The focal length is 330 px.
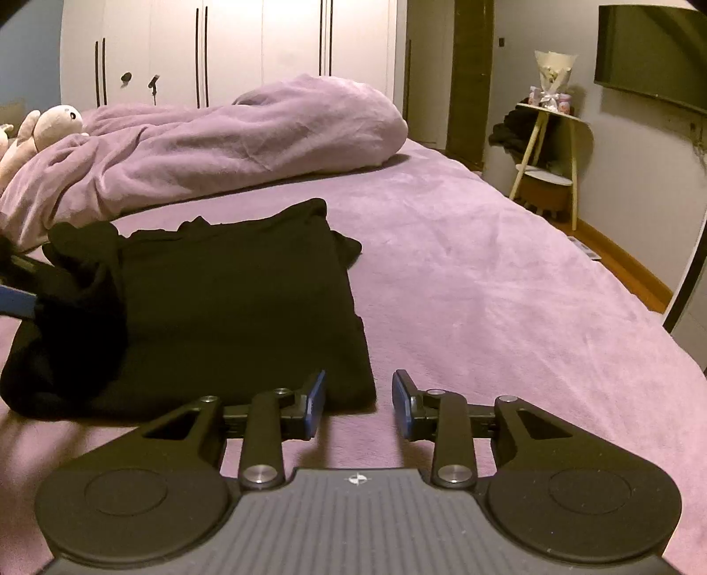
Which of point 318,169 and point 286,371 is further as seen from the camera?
point 318,169

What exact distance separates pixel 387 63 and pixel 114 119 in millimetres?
1685

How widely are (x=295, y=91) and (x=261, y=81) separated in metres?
1.549

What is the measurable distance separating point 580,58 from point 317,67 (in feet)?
5.513

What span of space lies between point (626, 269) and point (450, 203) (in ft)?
5.307

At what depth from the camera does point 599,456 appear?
0.051m

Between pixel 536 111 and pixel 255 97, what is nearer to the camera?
pixel 255 97

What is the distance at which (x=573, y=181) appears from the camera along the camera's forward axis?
1.591 meters

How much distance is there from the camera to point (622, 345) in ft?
0.640

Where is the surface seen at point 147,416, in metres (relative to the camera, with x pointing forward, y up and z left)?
(0.150, -0.066, 0.118)

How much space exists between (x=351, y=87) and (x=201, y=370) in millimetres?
574

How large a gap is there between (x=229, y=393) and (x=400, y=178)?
44.8 centimetres

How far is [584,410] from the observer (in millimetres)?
149

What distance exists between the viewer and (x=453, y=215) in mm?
399

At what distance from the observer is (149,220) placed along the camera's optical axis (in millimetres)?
430

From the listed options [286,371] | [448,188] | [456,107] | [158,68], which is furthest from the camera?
[456,107]

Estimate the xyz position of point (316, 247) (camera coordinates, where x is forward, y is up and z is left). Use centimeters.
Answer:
(28.0, 4.5, 3.6)

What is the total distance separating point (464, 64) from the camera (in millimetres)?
2694

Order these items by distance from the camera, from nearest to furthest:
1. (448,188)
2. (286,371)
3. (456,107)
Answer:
(286,371), (448,188), (456,107)

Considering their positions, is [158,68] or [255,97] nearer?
[255,97]

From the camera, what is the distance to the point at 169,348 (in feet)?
0.632

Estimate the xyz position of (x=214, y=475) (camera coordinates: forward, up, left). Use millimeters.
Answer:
(52, -34, 28)

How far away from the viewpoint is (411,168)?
1.890 feet
